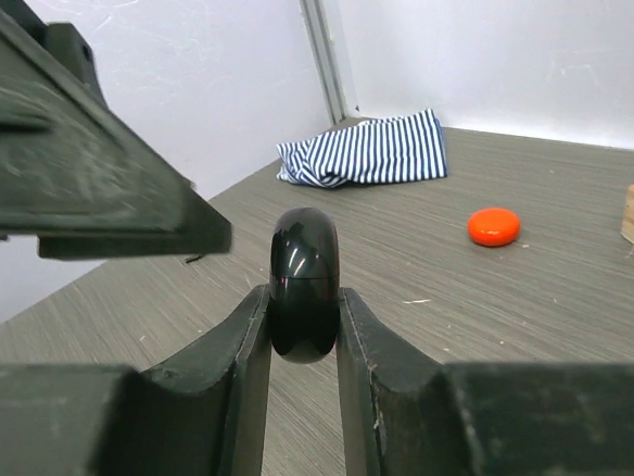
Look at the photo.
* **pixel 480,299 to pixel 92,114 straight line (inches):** 13.8
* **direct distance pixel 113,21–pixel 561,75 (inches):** 23.7
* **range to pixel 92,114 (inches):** 3.7
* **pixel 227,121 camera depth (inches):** 29.2
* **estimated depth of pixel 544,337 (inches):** 12.8
